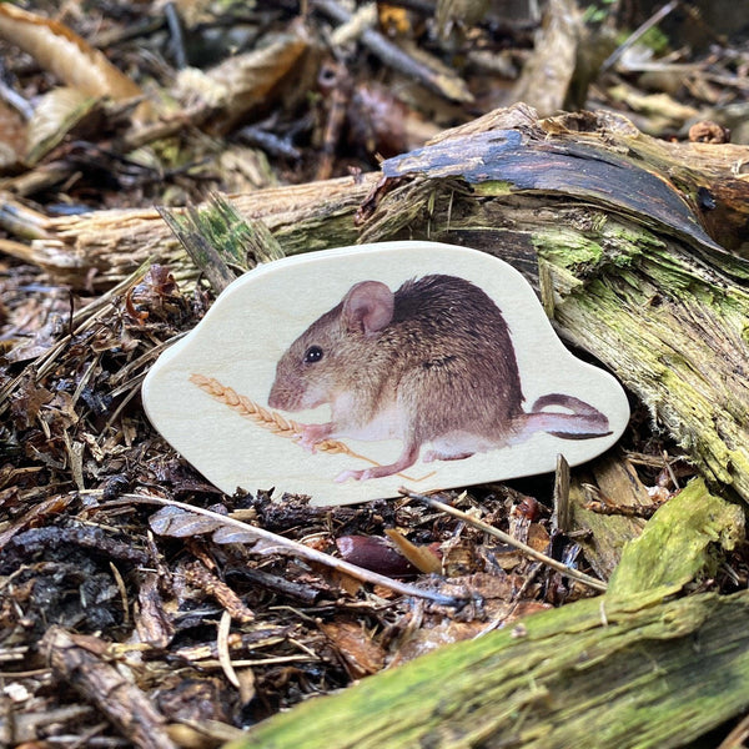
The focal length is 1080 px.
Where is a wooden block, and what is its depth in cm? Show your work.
Pixel: (380, 380)
Edges: (144, 383), (612, 380)
Span in pixels = √((612 - 144)² + (383 - 380)²) = 468 px
Physical span ≈ 9.6 cm
Depth = focal length × physical span / span in pixels = 1080 × 9.6 / 468 = 22.2 cm
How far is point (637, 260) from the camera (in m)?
0.22
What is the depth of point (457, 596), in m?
0.20
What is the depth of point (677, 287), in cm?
22.0
